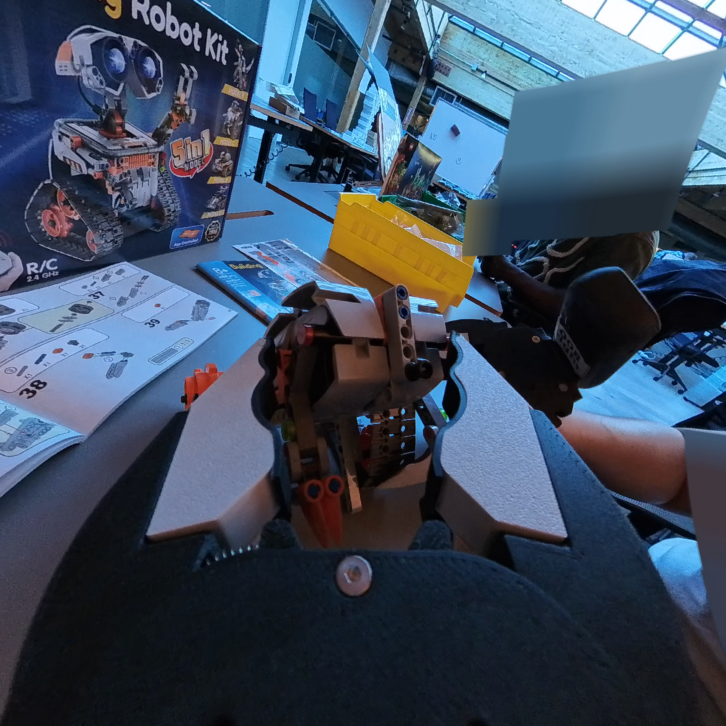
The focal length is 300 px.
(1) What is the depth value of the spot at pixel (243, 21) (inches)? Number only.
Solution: 169.0
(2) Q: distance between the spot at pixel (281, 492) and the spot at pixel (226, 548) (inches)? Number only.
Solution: 0.6
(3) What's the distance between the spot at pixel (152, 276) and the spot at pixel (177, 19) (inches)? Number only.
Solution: 8.2
